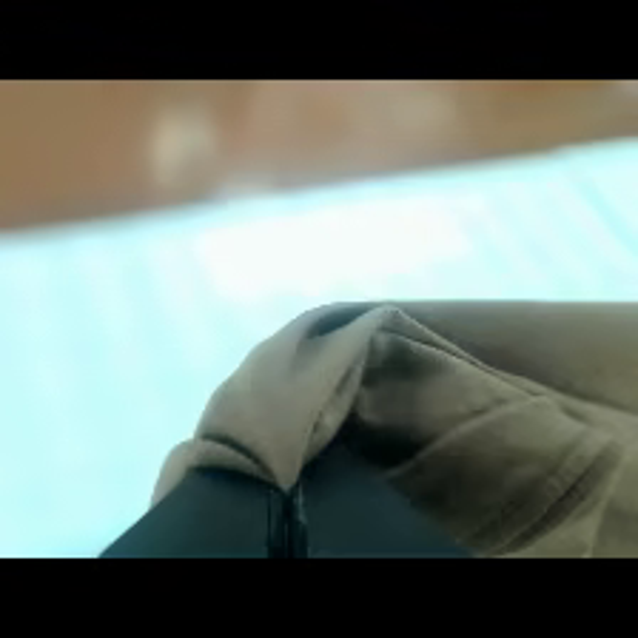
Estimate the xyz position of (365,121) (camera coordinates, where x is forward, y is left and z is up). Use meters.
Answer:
(0.935, -0.094, 0.286)

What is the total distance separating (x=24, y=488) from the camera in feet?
1.934

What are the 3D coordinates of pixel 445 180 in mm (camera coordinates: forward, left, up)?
(960, -208, 210)

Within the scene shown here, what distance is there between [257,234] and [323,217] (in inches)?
3.73

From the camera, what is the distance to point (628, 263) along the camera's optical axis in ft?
3.116

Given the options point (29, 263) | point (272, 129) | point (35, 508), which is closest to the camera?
point (35, 508)

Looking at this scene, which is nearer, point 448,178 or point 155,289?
point 155,289

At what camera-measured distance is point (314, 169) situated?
2.994ft

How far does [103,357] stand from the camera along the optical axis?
0.682 m

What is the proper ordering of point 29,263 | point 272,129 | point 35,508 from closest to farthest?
1. point 35,508
2. point 29,263
3. point 272,129

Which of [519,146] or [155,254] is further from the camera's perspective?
[519,146]

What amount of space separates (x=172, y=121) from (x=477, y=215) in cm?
42.3

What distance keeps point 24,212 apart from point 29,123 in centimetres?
11.6

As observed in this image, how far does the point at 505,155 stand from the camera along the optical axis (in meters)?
1.022

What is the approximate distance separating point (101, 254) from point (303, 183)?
28.5 centimetres

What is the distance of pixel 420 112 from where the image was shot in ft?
3.112

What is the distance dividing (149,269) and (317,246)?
0.682ft

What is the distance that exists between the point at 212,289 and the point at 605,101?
712mm

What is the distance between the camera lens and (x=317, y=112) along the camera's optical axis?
2.994 ft

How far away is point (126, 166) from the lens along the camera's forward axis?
0.836 metres

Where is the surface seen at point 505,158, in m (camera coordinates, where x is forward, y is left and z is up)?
(1.019, -0.310, 0.257)

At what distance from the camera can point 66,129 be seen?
81.3 centimetres
